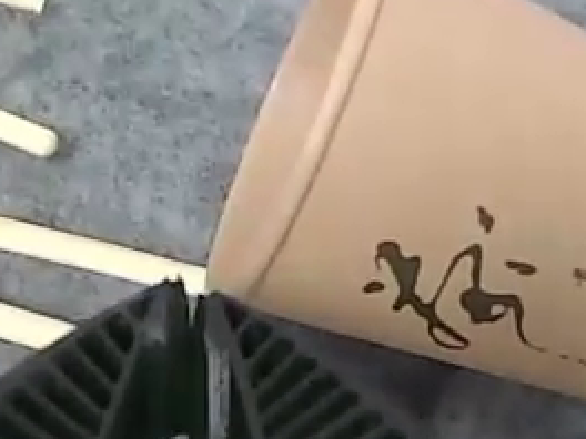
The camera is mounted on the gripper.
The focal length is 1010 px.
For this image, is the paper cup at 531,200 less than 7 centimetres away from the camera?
Nope.

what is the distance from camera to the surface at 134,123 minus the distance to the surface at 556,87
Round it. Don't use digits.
Four centimetres.

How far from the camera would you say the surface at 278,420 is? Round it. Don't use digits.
Eleven centimetres.

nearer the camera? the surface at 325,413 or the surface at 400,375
The surface at 325,413.

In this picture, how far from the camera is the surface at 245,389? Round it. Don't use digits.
Eleven centimetres.

